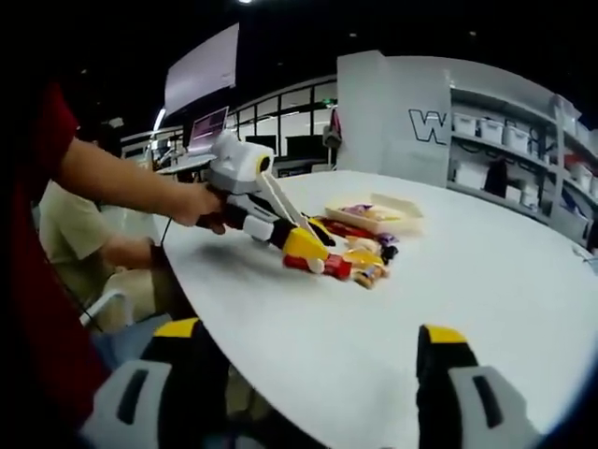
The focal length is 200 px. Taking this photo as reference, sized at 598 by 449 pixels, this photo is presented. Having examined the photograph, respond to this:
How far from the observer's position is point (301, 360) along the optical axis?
12.7 centimetres

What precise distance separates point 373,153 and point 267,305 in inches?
104.04

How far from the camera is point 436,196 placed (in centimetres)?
68.6

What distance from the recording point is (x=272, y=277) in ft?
0.738

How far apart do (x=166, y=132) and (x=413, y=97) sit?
5.358 meters

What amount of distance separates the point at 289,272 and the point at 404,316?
140 mm

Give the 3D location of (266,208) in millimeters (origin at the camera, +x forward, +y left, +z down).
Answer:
(238, 53, -34)

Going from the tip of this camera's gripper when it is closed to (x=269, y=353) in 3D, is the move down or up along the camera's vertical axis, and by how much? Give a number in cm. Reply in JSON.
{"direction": "down", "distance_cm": 3.7}

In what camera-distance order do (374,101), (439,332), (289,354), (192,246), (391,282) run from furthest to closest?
(374,101) > (192,246) > (391,282) > (289,354) > (439,332)

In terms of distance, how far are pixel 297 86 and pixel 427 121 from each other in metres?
2.572

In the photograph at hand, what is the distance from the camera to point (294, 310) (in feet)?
0.582

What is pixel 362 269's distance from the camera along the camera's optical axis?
22.4 cm

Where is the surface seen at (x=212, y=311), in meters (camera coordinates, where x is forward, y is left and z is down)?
(0.168, 0.096, 0.075)

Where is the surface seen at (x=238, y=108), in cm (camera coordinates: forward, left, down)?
(400.1, 180.3, -322.5)

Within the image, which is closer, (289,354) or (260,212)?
(289,354)

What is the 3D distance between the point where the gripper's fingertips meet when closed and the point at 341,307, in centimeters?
5.9

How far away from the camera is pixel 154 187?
0.187 m

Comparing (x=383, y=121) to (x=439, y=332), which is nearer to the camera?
(x=439, y=332)

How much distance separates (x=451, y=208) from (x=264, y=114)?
14.633ft

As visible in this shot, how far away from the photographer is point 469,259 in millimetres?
247

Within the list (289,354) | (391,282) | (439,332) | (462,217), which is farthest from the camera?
(462,217)

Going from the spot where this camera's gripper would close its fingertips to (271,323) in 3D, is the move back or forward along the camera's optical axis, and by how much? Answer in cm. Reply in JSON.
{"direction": "forward", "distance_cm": 3.4}

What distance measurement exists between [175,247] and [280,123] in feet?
13.719

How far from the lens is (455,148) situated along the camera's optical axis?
174.9 centimetres

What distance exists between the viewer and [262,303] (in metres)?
0.184

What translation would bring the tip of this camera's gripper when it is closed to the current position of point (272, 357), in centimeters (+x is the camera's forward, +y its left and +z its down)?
(0.0, 4.0, 3.9)
